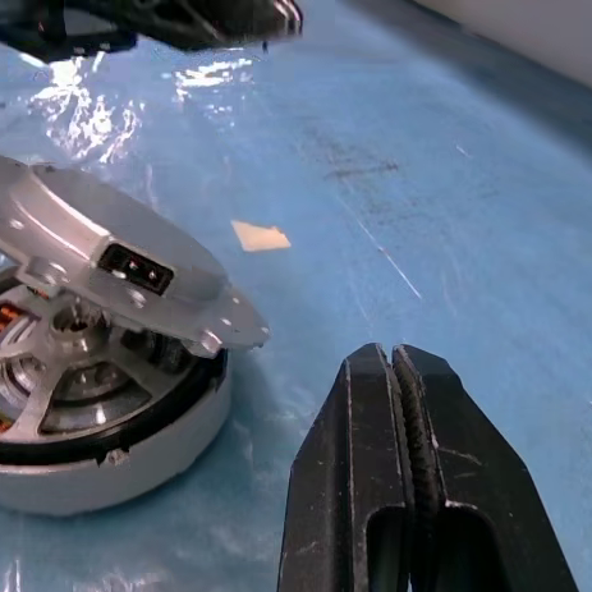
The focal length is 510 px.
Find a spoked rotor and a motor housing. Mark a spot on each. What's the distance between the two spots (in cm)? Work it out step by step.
Spoked rotor: at (79, 382), depth ≈ 14.8 cm
Motor housing: at (74, 434), depth ≈ 13.7 cm
Difference across the image ≈ 1.3 cm
Depth difference = 14.8 - 13.7 = 1.1 cm
Total distance = sqrt(difference across the image^2 + depth difference^2) = sqrt(1.3^2 + 1.1^2) = 1.7 cm
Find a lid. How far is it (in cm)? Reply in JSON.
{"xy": [92, 261], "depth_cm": 11.3}
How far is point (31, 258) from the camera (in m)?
0.107
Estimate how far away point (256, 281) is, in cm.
24.2
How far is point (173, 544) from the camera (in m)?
0.153
